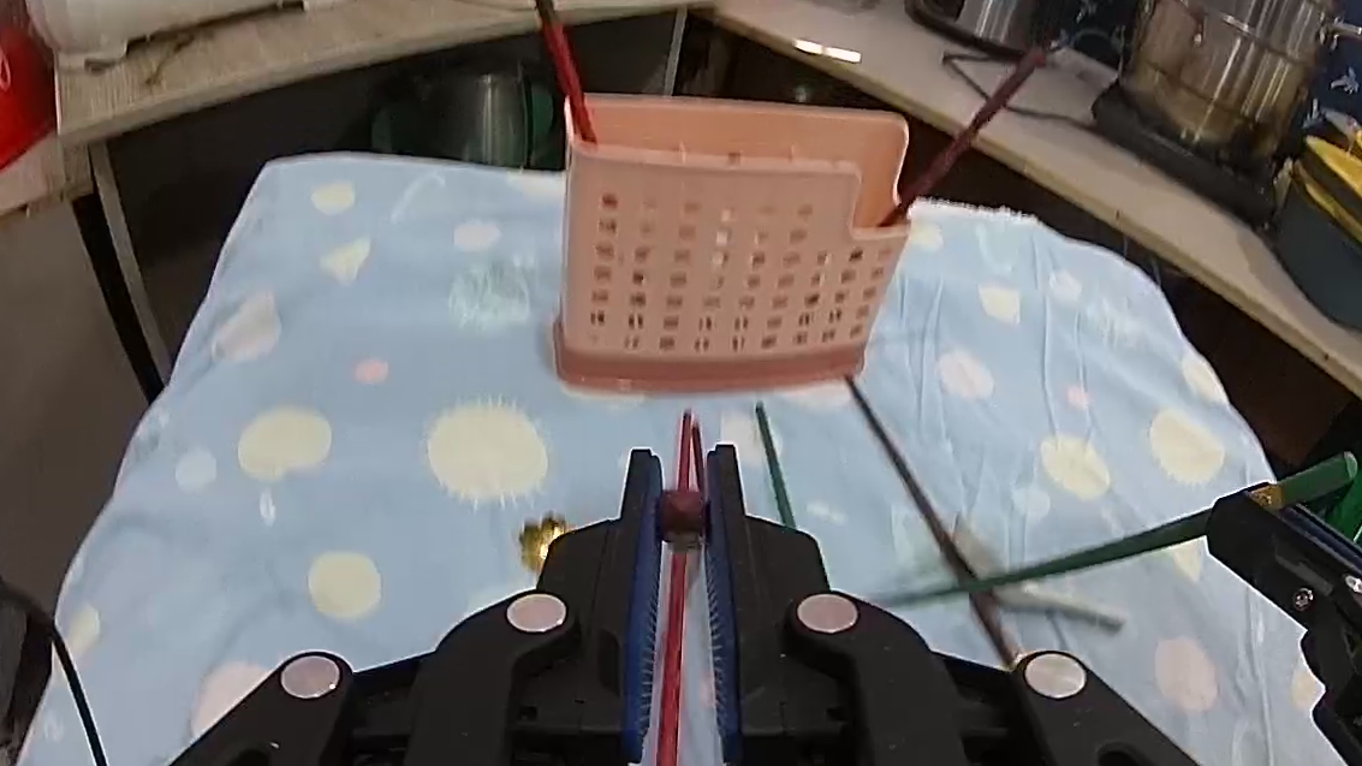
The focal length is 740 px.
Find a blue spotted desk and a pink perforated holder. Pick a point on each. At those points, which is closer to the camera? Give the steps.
Blue spotted desk: pixel (296, 458), depth ≈ 32.3 cm
Pink perforated holder: pixel (723, 267), depth ≈ 36.6 cm
Comparison: 32.3 < 36.6
Closer to the camera: blue spotted desk
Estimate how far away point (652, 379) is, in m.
0.406
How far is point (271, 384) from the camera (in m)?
0.358
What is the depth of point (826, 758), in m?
0.066
